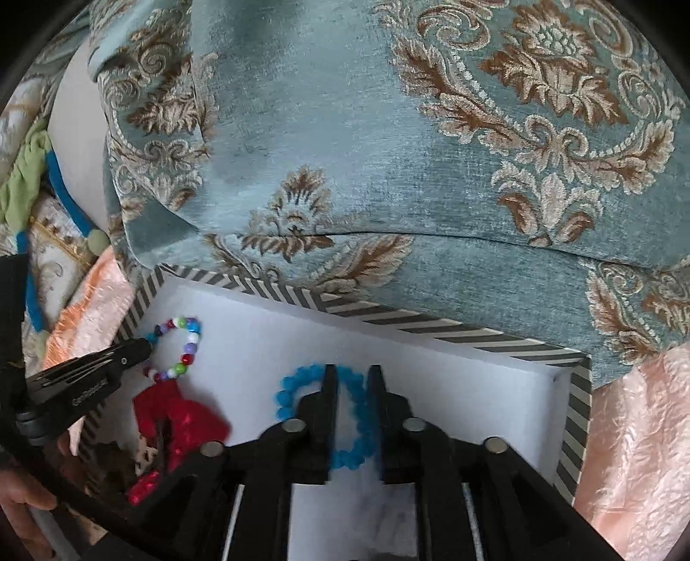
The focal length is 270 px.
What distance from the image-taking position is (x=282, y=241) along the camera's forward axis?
189mm

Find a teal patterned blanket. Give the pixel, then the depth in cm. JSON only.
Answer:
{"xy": [388, 151], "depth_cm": 13.5}

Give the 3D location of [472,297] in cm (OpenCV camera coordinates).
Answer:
(7.4, -0.5, 14.7)

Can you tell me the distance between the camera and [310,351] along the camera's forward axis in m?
0.160

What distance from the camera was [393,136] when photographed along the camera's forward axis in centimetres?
12.9

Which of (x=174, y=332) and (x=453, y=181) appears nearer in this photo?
(x=453, y=181)

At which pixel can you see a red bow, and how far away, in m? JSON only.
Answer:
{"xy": [173, 414], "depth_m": 0.132}

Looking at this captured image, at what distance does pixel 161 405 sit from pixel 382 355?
0.149 m

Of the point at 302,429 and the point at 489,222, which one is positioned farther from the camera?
the point at 489,222

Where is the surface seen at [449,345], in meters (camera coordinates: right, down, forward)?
(0.053, 0.020, 0.130)

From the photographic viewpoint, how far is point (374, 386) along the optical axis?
0.342ft

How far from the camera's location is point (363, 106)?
12.3 centimetres

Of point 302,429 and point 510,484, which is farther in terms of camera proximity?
point 302,429

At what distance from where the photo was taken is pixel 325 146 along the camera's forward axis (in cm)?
14.8

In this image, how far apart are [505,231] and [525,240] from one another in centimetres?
1.6

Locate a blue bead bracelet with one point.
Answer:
(296, 384)

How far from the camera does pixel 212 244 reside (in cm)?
22.2

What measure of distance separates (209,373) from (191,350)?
0.093 feet

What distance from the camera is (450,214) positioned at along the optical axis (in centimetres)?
14.2

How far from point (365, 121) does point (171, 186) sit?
0.649 feet
